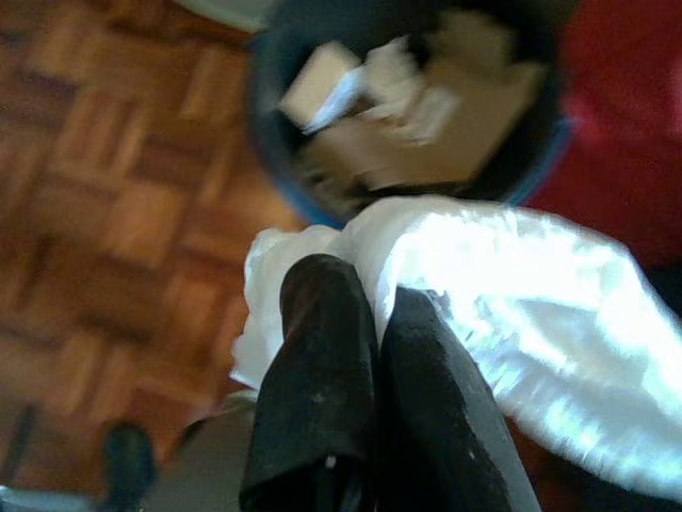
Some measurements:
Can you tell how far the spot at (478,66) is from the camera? 50.1 centimeters
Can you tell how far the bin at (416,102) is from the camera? 54.2 centimeters
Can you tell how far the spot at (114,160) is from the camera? 74.6 centimeters
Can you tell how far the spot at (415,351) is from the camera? 6.1 centimeters
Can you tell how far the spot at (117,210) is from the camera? 72.8 centimeters
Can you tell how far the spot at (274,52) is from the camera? 45.0 centimeters
